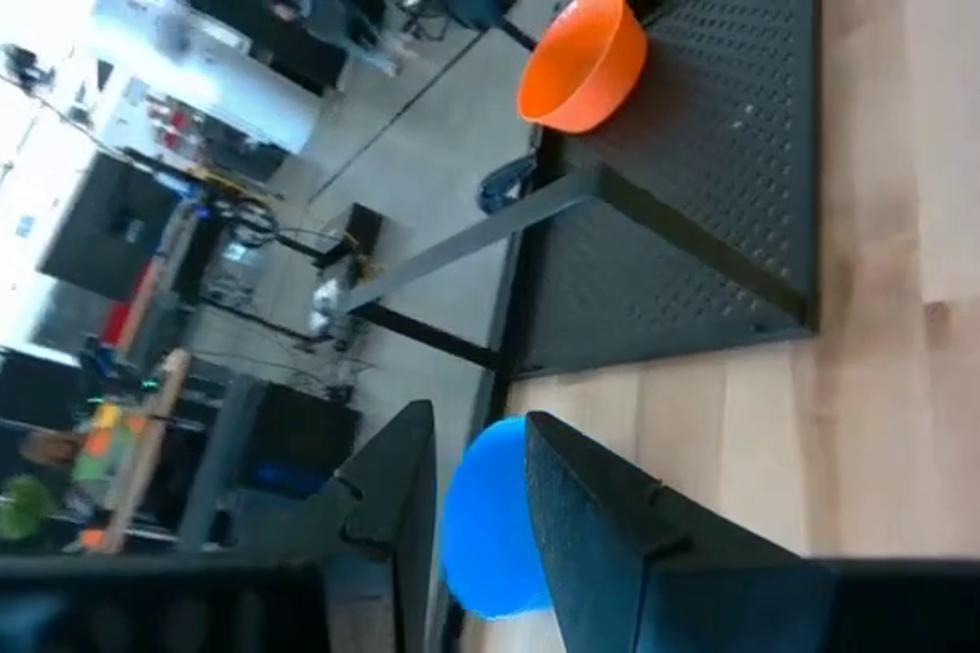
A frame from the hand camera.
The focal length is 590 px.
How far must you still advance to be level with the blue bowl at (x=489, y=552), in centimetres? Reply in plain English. Along the gripper's pointing direction, the blue bowl at (x=489, y=552) lies ahead of the fingertips by 22.3 centimetres.
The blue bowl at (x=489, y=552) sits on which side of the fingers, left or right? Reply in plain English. Compared with the jaws, the blue bowl at (x=489, y=552) is off to the right.
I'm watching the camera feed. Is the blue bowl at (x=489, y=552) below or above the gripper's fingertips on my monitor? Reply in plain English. The blue bowl at (x=489, y=552) appears below the gripper's fingertips in the photo.
